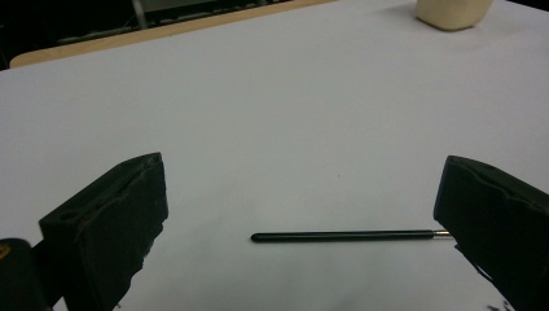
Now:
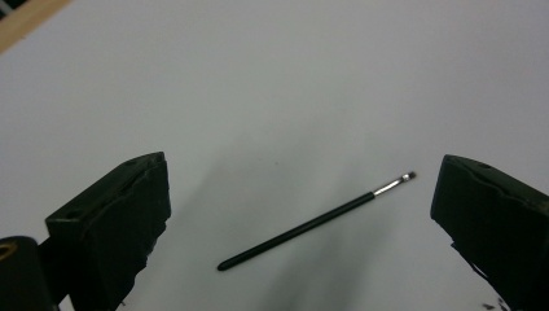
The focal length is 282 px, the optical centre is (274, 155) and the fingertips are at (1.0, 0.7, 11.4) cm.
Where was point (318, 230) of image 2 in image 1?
[366, 243]
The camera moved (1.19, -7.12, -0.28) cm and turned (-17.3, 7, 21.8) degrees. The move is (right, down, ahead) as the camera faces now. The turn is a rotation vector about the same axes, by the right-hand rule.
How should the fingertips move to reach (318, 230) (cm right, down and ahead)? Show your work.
In image 1: (366, 243)
Lens distortion: small
Corrected for the turn = (366, 243) rotated by (17.3, -7, -21.8) degrees = (336, 124)
Shift in y = 124 - 230 = -106 px
Pixels from centre = 124 - 155 = -31 px
Depth = (focal length * move down - pixels from centre * move ahead) / shift = (282 * (-7.12) - (-31) * (-0.28)) / (-106) = (-2007.84 - 8.68) / (-106) = -2016.52 / (-106) = 19.0 cm
Right of the camera = (x - centre x) * depth / focal length = (318 - 274) * 19.0 / 282 = 3.0 cm
Down from the camera = (y - centre y) * depth / focal length = (230 - 155) * 19.0 / 282 = 5.1 cm
Offset = (right, down, depth) - fingertips = (3.0, 5.1, 19.0) - (1.0, 0.7, 11.4) = (2.0, 4.4, 7.6) cm
If I closed now, would that point be between the fingertips? no
